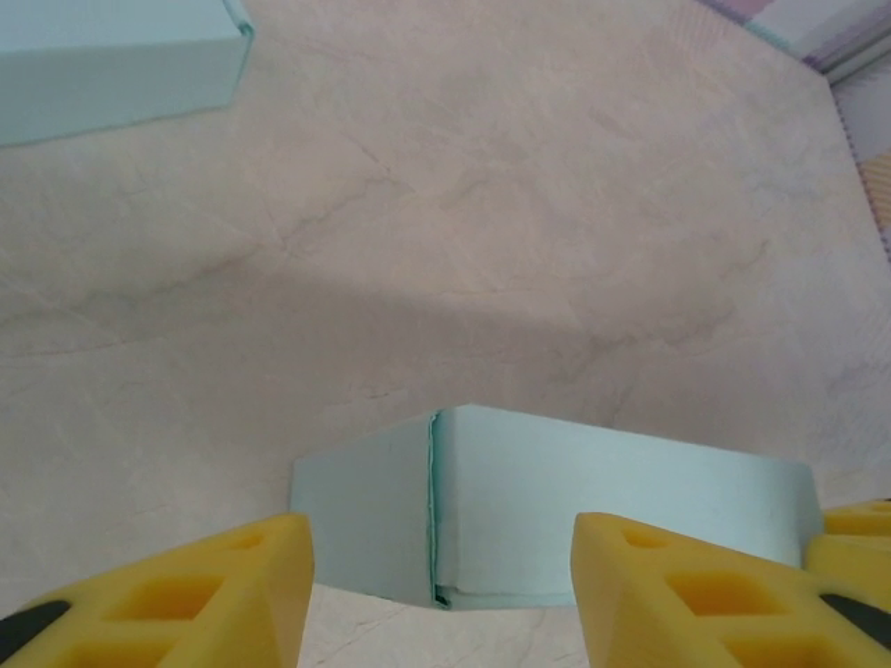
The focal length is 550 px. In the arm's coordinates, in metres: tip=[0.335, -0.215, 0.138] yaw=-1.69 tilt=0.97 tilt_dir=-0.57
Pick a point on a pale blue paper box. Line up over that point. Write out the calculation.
Pale blue paper box: at (85, 63)
Spot straight below the gripper: (256, 548)
Offset right in the picture ≈ -0.079 m
Offset up in the picture ≈ 0.140 m
Picture right, in the arm's axes = (cos(yaw), sin(yaw)) = (cos(-1.69), sin(-1.69)) = (-0.119, -0.993)
Picture up, in the arm's axes = (-sin(yaw), cos(yaw)) = (0.993, -0.119)
Move = offset right × picture right + offset up × picture up = -0.079 × (-0.119, -0.993) + 0.140 × (0.993, -0.119) = (0.148, 0.062) m
New position = tip + move = (0.335, -0.215) + (0.148, 0.062) = (0.483, -0.153) m
Distance to move = √(0.148² + 0.062²) = 0.160 m
Lined up before the move (within 0.02 m)? 0.160 ≥ 0.02, so no
